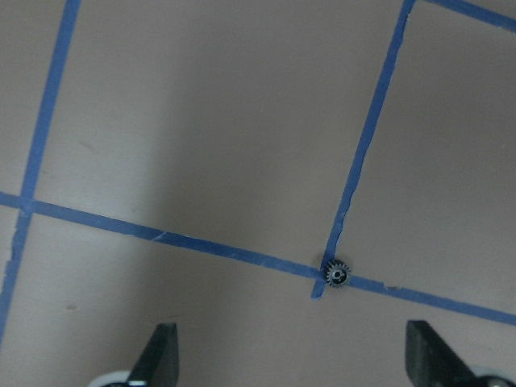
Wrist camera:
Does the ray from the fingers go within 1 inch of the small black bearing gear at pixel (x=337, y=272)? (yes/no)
no
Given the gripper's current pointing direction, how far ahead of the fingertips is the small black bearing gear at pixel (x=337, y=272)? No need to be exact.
6 inches
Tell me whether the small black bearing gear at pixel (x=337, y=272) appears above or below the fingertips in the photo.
above
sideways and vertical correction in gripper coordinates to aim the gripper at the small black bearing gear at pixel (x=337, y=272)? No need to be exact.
right by 2 inches, down by 1 inch
